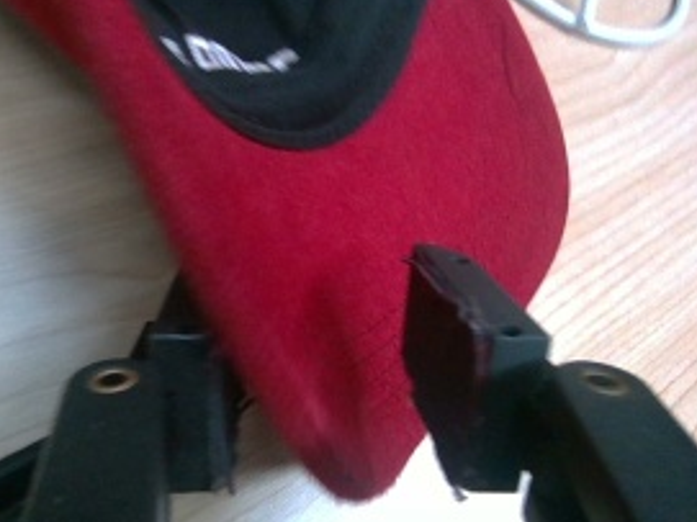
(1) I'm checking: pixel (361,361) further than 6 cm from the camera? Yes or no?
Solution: Yes.
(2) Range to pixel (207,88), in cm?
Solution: About 14.8 cm.
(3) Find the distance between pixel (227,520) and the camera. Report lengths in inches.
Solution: About 4.8 in.
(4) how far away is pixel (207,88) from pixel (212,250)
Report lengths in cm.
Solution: About 6.9 cm.
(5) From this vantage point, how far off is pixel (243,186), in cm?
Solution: About 13.2 cm.
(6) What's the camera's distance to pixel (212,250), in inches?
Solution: About 3.8 in.
